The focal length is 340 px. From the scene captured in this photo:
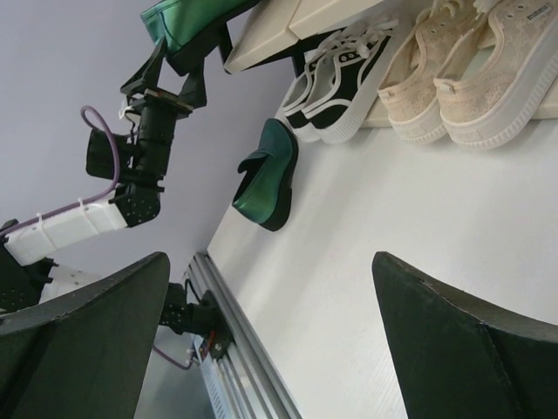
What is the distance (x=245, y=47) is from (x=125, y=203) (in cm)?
30.6

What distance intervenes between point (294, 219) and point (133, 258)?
536 mm

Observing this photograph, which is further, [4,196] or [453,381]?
[4,196]

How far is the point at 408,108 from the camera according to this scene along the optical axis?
394 millimetres

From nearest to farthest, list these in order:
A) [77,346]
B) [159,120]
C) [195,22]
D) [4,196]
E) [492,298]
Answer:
1. [77,346]
2. [492,298]
3. [195,22]
4. [159,120]
5. [4,196]

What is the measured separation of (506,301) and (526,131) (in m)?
0.184

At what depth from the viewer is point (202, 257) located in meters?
0.969

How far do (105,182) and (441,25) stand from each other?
0.796 meters

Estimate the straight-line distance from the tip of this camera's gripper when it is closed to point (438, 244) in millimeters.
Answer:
314

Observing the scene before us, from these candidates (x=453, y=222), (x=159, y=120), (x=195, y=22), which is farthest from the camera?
(x=159, y=120)

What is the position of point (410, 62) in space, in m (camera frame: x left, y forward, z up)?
(-0.170, 0.440, 0.194)

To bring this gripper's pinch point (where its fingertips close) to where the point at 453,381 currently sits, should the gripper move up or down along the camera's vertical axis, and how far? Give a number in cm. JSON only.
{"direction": "down", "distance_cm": 2.1}

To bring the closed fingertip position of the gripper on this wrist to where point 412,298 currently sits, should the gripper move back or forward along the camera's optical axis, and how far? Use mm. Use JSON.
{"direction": "back", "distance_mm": 42}

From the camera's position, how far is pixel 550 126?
346 mm

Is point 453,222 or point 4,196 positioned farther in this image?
point 4,196

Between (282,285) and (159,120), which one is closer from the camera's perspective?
(159,120)

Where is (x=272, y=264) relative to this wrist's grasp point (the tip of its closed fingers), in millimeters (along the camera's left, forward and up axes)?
(9, 521, -81)

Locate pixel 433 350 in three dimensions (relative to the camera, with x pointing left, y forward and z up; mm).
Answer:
(-42, 93, -38)

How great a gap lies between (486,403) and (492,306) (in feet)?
0.087

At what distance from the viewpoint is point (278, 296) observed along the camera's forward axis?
24.17 inches

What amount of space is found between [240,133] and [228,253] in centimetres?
34.3

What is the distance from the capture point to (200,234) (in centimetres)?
100.9

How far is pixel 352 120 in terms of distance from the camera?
1.772ft

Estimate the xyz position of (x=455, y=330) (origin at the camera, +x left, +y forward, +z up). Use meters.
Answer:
(-0.043, 0.082, -0.029)

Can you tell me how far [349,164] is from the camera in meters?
0.593

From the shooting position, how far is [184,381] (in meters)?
0.771

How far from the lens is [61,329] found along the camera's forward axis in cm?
7.3
